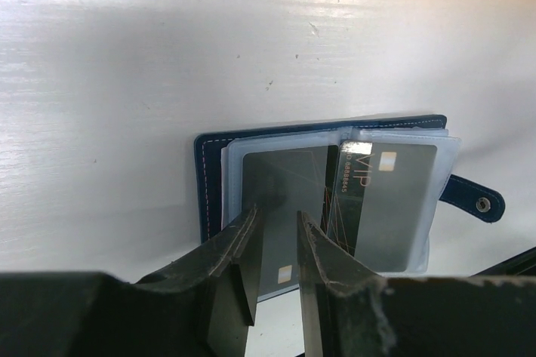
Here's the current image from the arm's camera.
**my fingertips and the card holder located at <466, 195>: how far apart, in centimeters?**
12.9 cm

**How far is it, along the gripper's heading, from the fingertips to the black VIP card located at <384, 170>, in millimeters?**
37 mm

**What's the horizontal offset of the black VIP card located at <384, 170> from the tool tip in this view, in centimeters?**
5.7 cm right

